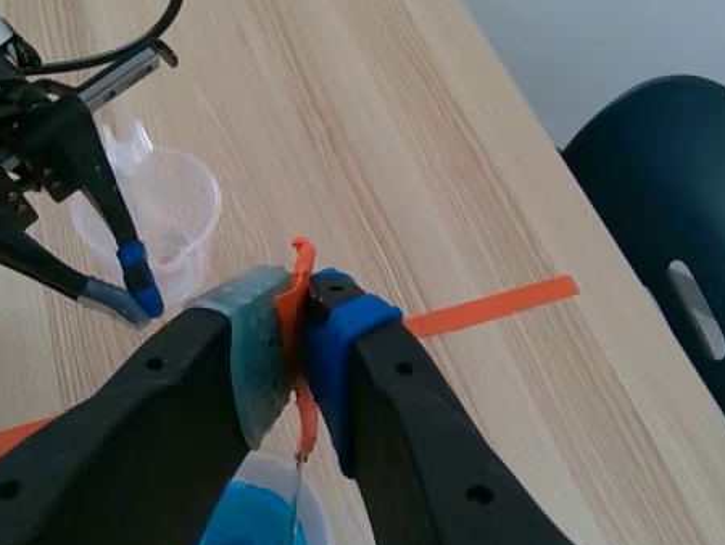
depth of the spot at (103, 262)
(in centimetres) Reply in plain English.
The distance between the lens and the spot at (103, 262) is 47.0 cm.
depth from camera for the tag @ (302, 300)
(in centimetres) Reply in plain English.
From where the picture was taken, the tag @ (302, 300) is about 11.9 cm away.
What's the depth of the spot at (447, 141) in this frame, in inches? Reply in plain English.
Along the camera's viewing axis, the spot at (447, 141) is 23.1 in out.
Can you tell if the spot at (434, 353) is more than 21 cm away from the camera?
Yes
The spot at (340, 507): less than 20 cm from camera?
No
